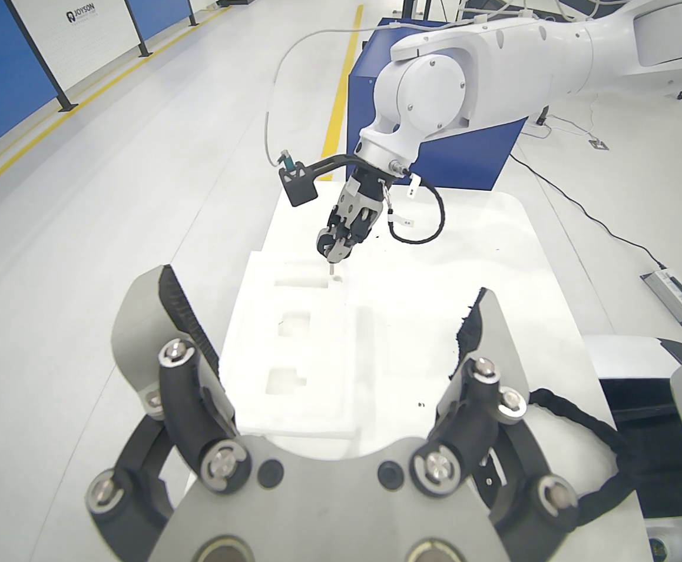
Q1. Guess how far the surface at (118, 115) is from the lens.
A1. About 2.251 m.

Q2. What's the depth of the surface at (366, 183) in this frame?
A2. About 0.363 m.

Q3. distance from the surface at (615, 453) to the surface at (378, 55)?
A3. About 0.955 m.

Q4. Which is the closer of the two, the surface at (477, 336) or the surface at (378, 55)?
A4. The surface at (477, 336).

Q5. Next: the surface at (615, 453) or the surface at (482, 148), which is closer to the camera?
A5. The surface at (615, 453).

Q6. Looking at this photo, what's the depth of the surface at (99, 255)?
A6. About 1.354 m.

